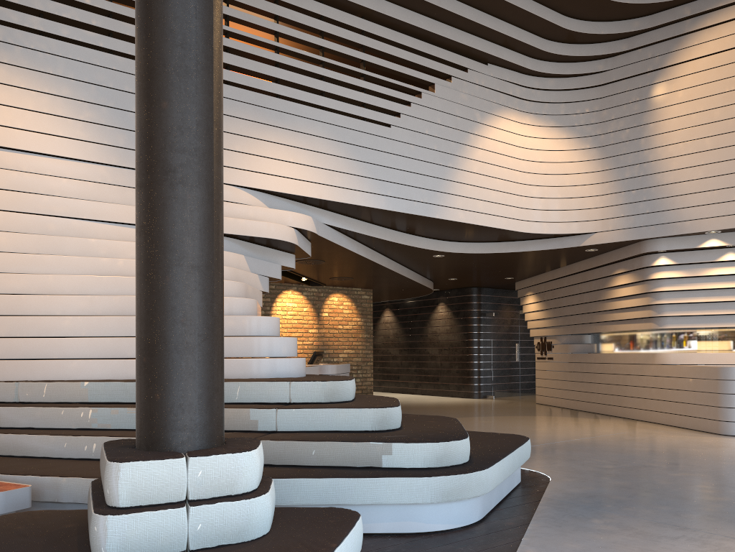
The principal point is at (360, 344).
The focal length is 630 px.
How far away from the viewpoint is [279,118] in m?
6.96

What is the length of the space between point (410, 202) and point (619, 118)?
143 inches

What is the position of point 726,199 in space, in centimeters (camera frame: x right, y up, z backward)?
(479, 190, -829)

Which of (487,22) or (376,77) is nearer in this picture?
(376,77)

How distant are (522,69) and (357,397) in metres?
6.36

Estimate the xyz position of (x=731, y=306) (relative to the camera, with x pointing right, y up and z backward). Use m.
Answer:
(5.27, 0.54, -8.98)

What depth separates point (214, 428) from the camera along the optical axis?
2.71 metres

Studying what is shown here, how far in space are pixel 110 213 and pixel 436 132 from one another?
4.45 meters

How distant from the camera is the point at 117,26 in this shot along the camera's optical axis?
595cm

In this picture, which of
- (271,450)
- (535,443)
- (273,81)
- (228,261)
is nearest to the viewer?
(271,450)

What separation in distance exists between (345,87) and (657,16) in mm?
4600

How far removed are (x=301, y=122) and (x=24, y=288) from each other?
3.48 meters

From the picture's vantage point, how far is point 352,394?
194 inches

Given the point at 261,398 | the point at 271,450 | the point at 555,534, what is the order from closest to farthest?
the point at 555,534 < the point at 271,450 < the point at 261,398

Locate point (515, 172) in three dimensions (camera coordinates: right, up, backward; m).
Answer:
(2.28, 2.51, -9.28)

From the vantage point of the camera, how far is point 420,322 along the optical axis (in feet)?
55.0

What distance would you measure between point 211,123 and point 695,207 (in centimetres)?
781

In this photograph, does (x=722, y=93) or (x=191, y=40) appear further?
(x=722, y=93)

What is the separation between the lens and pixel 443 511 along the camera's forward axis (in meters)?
3.91

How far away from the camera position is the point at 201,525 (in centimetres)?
244

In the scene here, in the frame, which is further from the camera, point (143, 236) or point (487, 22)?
point (487, 22)

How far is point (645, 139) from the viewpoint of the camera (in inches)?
352

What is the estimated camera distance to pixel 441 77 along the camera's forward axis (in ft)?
35.2
